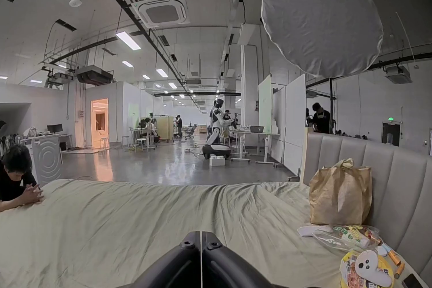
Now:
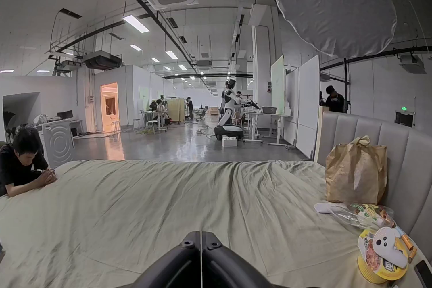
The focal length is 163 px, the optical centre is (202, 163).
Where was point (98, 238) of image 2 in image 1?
[85, 263]
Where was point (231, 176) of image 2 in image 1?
[216, 200]
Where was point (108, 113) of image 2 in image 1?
[98, 128]
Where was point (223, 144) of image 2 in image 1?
[211, 163]
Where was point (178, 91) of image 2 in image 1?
[167, 108]
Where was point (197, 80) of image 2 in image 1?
[187, 98]
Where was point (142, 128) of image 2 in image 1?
[131, 146]
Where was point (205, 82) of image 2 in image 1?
[194, 100]
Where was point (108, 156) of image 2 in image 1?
[96, 173]
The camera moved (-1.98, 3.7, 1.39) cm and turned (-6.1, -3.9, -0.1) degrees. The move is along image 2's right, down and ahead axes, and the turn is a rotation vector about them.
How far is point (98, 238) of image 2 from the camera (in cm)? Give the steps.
Match in image 1: (85, 263)
Lens distortion: too large to triangulate
Depth ~ 37.3 cm
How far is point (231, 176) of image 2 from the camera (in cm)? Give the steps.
Match in image 1: (216, 200)
Lens distortion: small
Without the rotation = (216, 200) rotated by (6.1, 3.9, 0.1) degrees = (227, 182)
Disparity in y = 182 - 176 = 6 px, too small to triangulate
Depth ~ 79.4 cm
